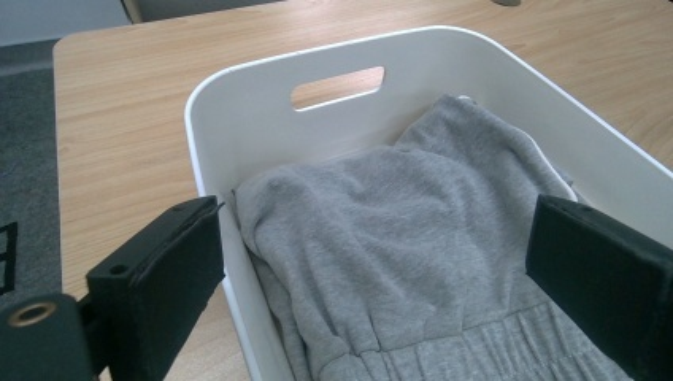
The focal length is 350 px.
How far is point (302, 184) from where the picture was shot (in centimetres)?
19.5

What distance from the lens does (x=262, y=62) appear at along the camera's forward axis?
19.3 centimetres

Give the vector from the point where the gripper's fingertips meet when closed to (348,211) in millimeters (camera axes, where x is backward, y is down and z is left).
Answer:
(-91, 5, 3)

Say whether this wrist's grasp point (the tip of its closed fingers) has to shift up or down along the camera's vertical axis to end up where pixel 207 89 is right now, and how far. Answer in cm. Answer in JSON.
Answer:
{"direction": "up", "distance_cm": 6.0}

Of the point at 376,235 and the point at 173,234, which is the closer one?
the point at 173,234

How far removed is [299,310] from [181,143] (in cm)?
18.5

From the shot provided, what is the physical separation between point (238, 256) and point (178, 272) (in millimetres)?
95

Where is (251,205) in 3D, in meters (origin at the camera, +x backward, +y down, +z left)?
(-0.195, 0.009, 0.049)

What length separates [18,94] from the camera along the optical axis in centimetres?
113.7

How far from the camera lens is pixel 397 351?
15.6 cm

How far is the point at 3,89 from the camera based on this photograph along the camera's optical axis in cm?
114.4

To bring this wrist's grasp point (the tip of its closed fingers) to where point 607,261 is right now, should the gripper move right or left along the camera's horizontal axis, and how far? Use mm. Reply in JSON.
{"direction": "right", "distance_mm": 45}

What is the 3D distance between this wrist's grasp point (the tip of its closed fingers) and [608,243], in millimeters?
64

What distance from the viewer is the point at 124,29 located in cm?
36.9

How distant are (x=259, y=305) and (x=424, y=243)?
9.5cm

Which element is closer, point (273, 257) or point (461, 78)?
point (273, 257)

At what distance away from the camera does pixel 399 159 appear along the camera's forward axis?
8.70 inches

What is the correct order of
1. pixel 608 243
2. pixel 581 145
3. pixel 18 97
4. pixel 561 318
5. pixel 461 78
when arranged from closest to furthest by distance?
pixel 608 243 → pixel 561 318 → pixel 581 145 → pixel 461 78 → pixel 18 97

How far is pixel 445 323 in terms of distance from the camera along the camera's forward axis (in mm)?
163

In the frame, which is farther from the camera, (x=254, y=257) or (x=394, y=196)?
(x=394, y=196)

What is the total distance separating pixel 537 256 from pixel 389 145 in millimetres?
212

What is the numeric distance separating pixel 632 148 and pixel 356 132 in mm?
166

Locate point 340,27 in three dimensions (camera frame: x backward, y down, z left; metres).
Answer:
(-0.403, -0.191, -0.003)

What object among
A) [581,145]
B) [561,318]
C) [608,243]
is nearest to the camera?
[608,243]

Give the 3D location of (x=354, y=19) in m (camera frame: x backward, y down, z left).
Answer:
(-0.415, -0.206, -0.021)

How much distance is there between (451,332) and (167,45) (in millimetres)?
374

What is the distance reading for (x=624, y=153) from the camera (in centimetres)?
17.8
